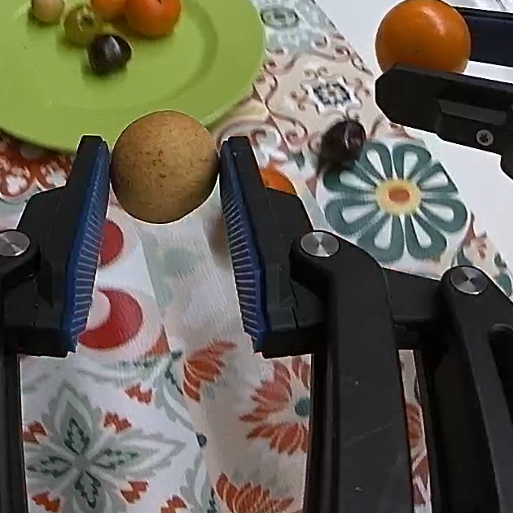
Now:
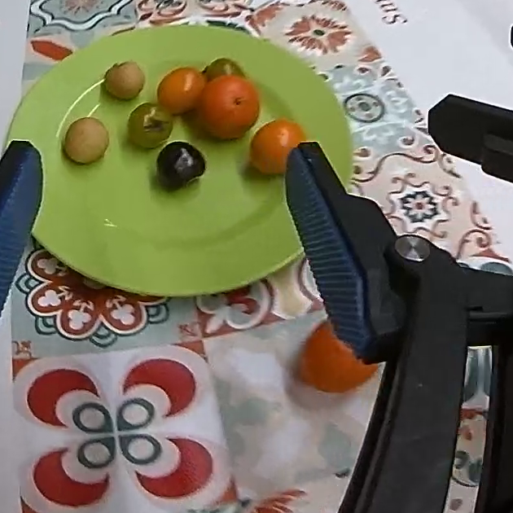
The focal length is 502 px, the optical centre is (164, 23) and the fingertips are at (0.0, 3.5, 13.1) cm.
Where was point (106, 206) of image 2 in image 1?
[42, 90]
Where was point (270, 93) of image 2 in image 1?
[192, 1]
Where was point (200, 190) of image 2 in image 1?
[127, 75]
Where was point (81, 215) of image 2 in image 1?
[20, 96]
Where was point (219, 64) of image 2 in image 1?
out of view
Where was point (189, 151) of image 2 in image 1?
[116, 40]
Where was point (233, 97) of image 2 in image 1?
out of view
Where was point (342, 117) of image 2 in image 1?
[259, 24]
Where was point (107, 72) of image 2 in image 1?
out of view
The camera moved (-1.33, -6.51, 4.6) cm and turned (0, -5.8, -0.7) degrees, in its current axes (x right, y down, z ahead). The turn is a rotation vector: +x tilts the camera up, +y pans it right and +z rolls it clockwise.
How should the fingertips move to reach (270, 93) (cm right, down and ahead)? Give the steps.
Match in image 1: (192, 1)
Lens distortion: small
With the camera's turn undone = (192, 1) rotated by (0, 5.8, 0.7) degrees = (244, 1)
Disparity in y = 1 − 93 = -92 px
Pixels from centre = 1 − 23 = -22 px
Depth = (focal length × move down − pixels from centre × move ahead) / disparity = (502 × (-6.51) − (-22) × 4.6) / (-92) = (-3268.02 − (-101.2)) / (-92) = -3166.82 / (-92) = 34.4 cm
Right of the camera ≈ 7.5 cm
Down from the camera ≈ 4.9 cm
Offset = (right, down, depth) − fingertips = (7.5, 4.9, 34.4) − (0.0, 3.5, 13.1) = (7.5, 1.4, 21.3) cm
Between the fingers? no
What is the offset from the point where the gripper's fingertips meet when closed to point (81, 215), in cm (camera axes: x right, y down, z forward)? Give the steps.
Match in image 1: (20, 96)
Lens distortion: too large to triangulate
Depth ≈ 27.0 cm
Right of the camera ≈ -4.8 cm
Down from the camera ≈ 11.0 cm
Offset = (right, down, depth) − fingertips = (-4.8, 11.0, 27.0) − (0.0, 3.5, 13.1) = (-4.8, 7.5, 13.9) cm
Between the fingers? no
